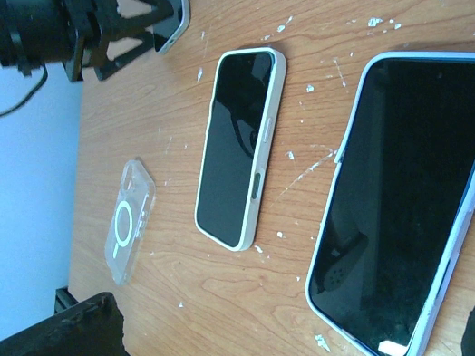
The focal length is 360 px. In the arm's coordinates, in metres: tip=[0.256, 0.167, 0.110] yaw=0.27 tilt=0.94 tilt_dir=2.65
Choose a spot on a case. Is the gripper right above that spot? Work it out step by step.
Case: at (136, 197)
Going straight down, the gripper lands at: (437, 278)
Offset right in the picture ≈ -0.349 m
Offset up in the picture ≈ 0.061 m
Picture right, in the arm's axes = (cos(yaw), sin(yaw)) = (cos(0.27), sin(0.27)) = (0.964, 0.267)
Picture up, in the arm's axes = (-sin(yaw), cos(yaw)) = (-0.267, 0.964)
Move = offset right * picture right + offset up * picture up = -0.349 * (0.964, 0.267) + 0.061 * (-0.267, 0.964) = (-0.353, -0.034) m
Target = tip + move = (0.256, 0.167) + (-0.353, -0.034) = (-0.097, 0.133) m
Length of the move = sqrt((-0.353)^2 + (-0.034)^2) = 0.355 m
Lined up (within 0.02 m)? 0.355 >= 0.02, so no
